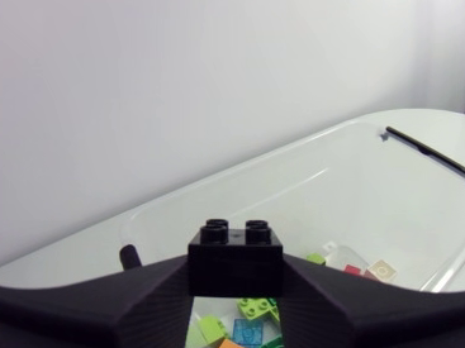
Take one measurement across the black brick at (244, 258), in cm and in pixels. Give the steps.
Real size ≈ 3.3 cm
Edges: (188, 258), (283, 258)
Size in the image = 283 - 188 = 95 px
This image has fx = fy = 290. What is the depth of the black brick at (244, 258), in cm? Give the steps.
Distance = focal length * real size / size in the image = 290 * 3.3 / 95 = 10.1 cm
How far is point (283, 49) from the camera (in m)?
0.518
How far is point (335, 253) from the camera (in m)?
0.372
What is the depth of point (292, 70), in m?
0.551
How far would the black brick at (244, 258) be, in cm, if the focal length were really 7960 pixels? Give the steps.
Distance = focal length * real size / size in the image = 7960 * 3.3 / 95 = 276.5 cm
